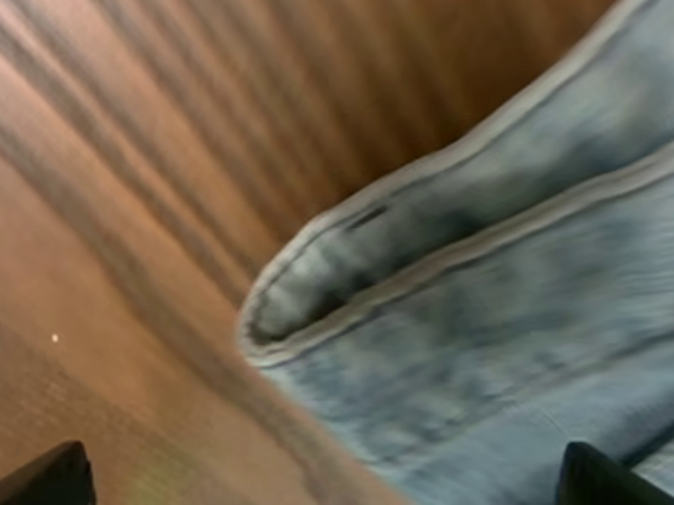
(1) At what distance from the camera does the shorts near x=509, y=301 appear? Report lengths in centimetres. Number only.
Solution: 11.6
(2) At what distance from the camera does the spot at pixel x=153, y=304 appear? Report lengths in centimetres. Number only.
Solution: 13.0
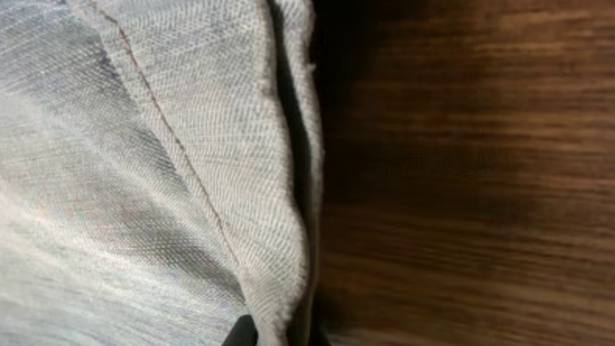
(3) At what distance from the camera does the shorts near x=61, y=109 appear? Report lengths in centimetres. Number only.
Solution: 10.4
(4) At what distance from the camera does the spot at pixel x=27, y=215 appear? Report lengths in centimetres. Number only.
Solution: 13.6
